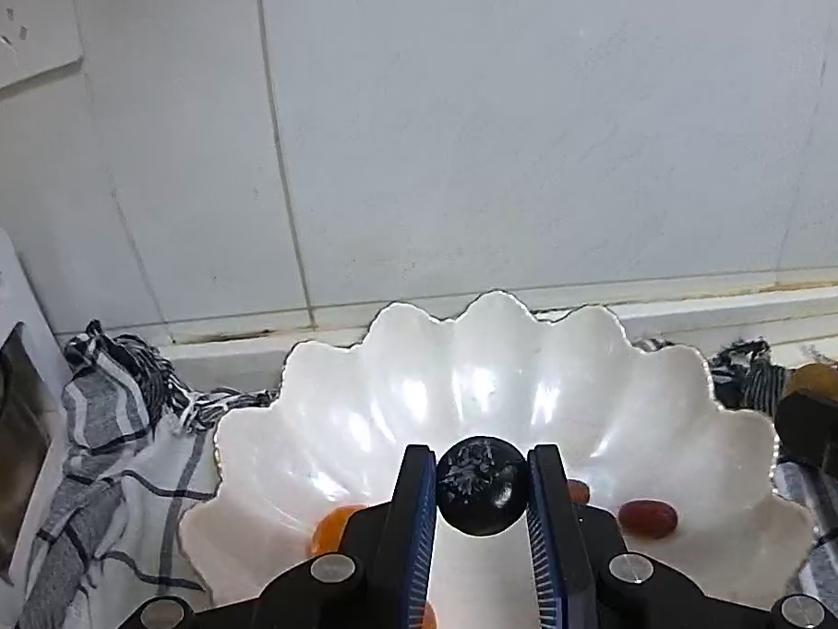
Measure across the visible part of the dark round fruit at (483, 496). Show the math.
Physical size ≈ 2.2 cm
Edge pixels: (483, 437), (483, 535)
Apparent size = 535 − 437 = 98 px
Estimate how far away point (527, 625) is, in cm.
24.3
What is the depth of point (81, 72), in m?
0.235
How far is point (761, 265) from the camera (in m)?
0.389
